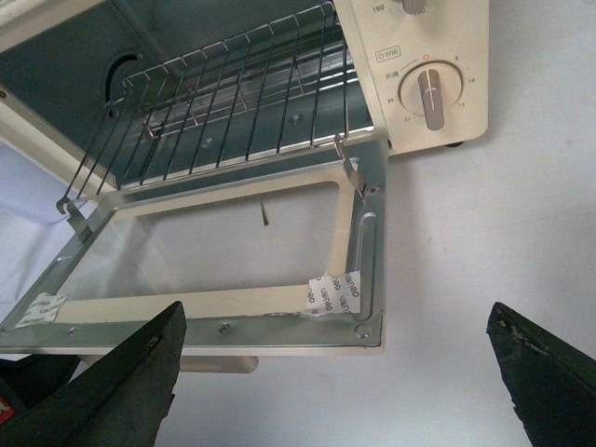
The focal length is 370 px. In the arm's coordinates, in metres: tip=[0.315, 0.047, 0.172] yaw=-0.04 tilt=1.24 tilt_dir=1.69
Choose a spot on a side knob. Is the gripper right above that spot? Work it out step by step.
Side knob: pixel (430, 93)
Spot straight below the gripper: (418, 418)
Offset right in the image ~ 0.051 m
Offset up in the image ~ 0.146 m
Image right, in the arm's axes = (cos(yaw), sin(yaw)) = (cos(-0.04), sin(-0.04)) = (0.999, -0.040)
Image up, in the arm's axes = (-sin(yaw), cos(yaw)) = (0.040, 0.999)
Move = offset right * image right + offset up * image up = 0.051 * (0.999, -0.040) + 0.146 * (0.040, 0.999) = (0.057, 0.144) m
Target = tip + move = (0.315, 0.047) + (0.057, 0.144) = (0.372, 0.191) m
Distance to move = sqrt(0.057**2 + 0.144**2) = 0.155 m
Lined up (within 0.02 m)? 0.155 >= 0.02, so no
